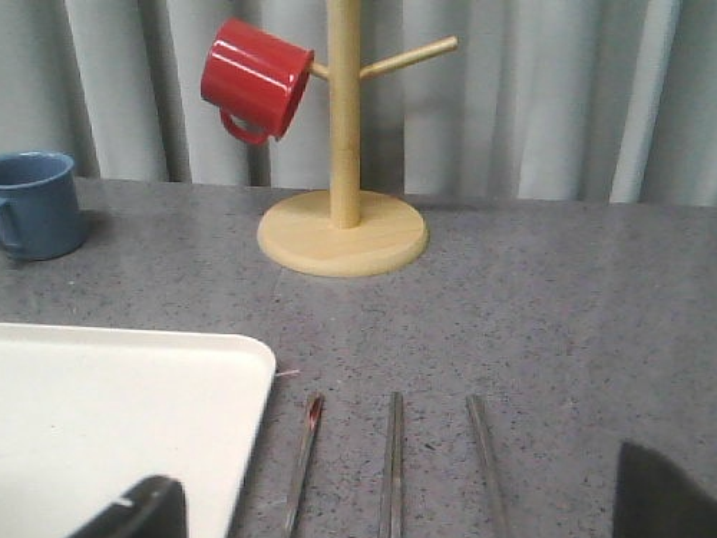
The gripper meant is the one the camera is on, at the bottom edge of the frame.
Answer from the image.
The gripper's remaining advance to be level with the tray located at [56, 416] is 0.27 m.
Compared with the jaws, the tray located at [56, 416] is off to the left.
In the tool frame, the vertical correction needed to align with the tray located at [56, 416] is 0.12 m down.
